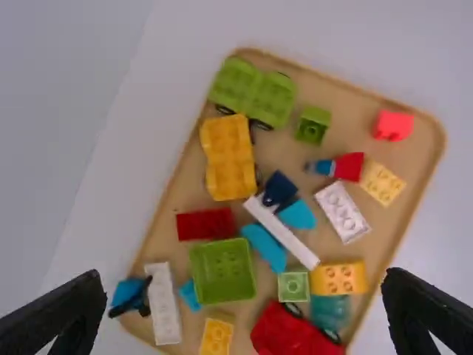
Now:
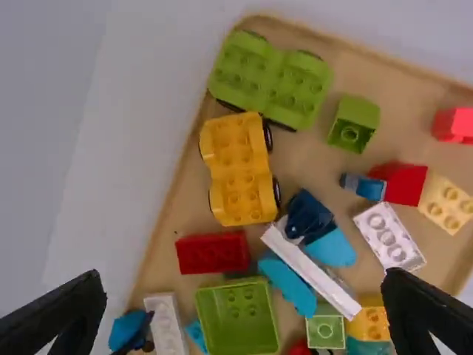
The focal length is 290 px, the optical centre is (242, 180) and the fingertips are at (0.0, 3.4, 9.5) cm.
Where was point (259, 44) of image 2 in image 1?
[247, 67]
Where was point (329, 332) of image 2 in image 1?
[296, 287]
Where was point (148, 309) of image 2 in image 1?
[148, 274]
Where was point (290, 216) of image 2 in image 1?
[267, 189]
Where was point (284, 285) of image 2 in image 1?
[261, 245]
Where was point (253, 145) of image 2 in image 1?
[240, 138]
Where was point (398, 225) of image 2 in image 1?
[349, 201]
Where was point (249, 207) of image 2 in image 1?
[236, 185]
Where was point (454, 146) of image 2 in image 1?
[385, 142]
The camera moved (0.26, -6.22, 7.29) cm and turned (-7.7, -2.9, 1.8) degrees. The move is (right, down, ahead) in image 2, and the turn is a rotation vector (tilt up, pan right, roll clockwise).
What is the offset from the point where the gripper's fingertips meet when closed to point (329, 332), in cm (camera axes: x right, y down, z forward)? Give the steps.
In image 1: (296, 287)
Lens distortion: small
Corrected for the turn = (296, 287) rotated by (7.7, 2.9, -1.8) degrees = (312, 244)
Shift in y = 244 - 332 = -88 px
Pixels from centre = 244 - 180 = 64 px
Depth = (focal length × move down - pixels from centre × move ahead) / shift = (290 × (-6.22) - 64 × 7.29) / (-88) = (-1803.8 - 466.56) / (-88) = -2270.36 / (-88) = 25.8 cm
Right of the camera ≈ 7.8 cm
Down from the camera ≈ 13.7 cm
From the fingertips = (right, down, depth) - fingertips = (7.8, 13.7, 25.8) - (0.0, 3.4, 9.5) = (7.8, 10.3, 16.3) cm
If I closed now, would that point be between the fingertips? no
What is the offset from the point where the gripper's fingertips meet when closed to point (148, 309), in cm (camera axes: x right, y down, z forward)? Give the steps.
In image 1: (148, 274)
Lens distortion: small
Corrected for the turn = (148, 274) rotated by (7.7, 2.9, -1.8) degrees = (169, 234)
Shift in y = 234 - 309 = -75 px
Pixels from centre = 234 - 180 = 54 px
Depth = (focal length × move down - pixels from centre × move ahead) / shift = (290 × (-6.22) - 54 × 7.29) / (-75) = (-1803.8 - 393.66) / (-75) = -2197.46 / (-75) = 29.3 cm
Right of the camera ≈ -9.6 cm
Down from the camera ≈ 13.2 cm
From the fingertips = (right, down, depth) - fingertips = (-9.6, 13.2, 29.3) - (0.0, 3.4, 9.5) = (-9.6, 9.8, 19.8) cm
If I closed now, would that point be between the fingertips? no
